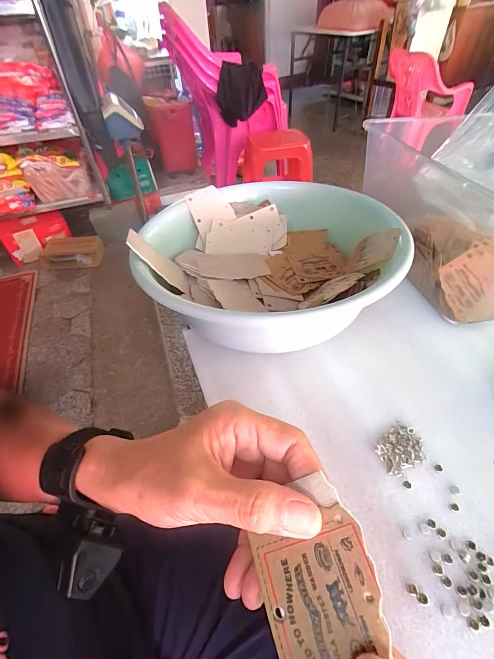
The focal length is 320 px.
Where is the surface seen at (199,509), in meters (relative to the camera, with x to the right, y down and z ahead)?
(-0.023, 0.088, 0.156)

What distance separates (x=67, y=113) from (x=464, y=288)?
1848 mm

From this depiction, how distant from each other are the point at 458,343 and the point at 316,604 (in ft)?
1.02

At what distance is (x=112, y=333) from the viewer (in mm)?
1449

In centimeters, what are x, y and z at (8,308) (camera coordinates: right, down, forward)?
(-120.5, -10.4, 162.0)

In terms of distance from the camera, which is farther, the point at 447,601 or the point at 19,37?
the point at 19,37

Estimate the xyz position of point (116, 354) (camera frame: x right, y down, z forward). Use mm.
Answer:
(-553, 107, 1359)

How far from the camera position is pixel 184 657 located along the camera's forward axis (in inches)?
13.02

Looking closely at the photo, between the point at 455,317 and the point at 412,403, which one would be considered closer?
the point at 412,403

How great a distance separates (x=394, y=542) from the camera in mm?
236

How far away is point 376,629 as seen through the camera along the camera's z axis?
5.22 inches

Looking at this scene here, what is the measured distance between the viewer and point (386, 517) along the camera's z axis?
0.25 meters

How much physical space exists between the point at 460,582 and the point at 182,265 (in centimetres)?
38.7

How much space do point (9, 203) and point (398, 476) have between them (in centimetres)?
211.0

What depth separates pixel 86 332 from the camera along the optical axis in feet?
4.84

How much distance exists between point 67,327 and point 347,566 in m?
1.61

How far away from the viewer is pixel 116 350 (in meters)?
1.38

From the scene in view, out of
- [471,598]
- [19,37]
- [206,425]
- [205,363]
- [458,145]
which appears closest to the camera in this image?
[206,425]

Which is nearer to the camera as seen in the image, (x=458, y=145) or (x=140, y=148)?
(x=458, y=145)

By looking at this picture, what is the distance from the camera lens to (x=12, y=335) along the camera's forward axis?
4.851 feet

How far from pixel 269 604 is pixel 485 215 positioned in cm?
50.4

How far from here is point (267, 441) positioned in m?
0.18

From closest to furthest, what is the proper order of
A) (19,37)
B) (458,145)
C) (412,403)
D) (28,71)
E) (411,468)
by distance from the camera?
(411,468) → (412,403) → (458,145) → (28,71) → (19,37)
